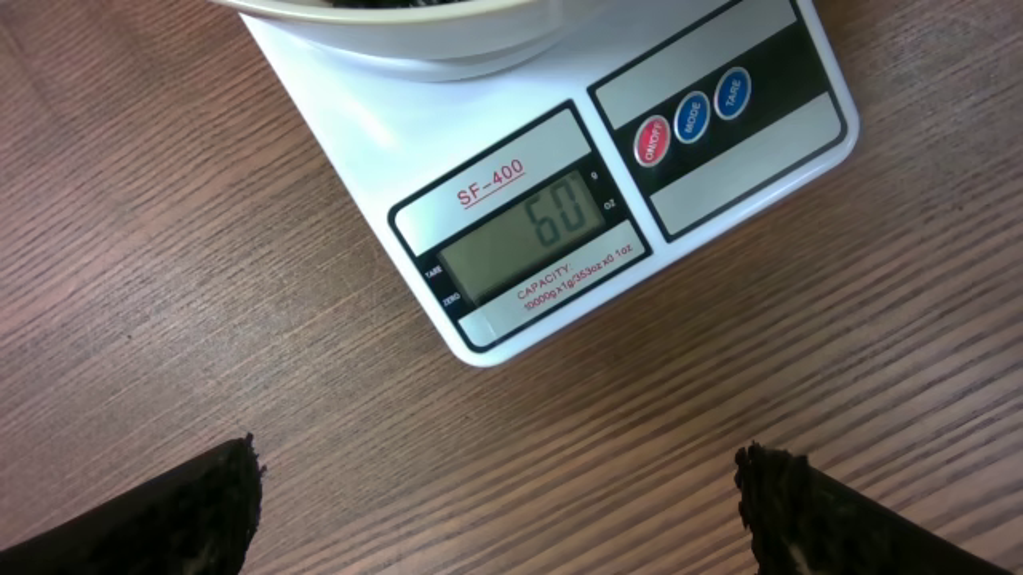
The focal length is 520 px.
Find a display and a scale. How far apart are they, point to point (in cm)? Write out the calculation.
Display: at (555, 216), depth ≈ 16.4 cm
Scale: at (549, 174), depth ≈ 16.1 cm
Difference in the image plane ≈ 1.3 cm
Depth difference = 16.4 - 16.1 = 0.3 cm
Total distance = √(difference in the image plane² + depth difference²) = √(1.3² + 0.3²) = 1.3 cm
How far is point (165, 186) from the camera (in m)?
0.182
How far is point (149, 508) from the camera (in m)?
0.068
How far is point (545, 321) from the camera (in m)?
0.170
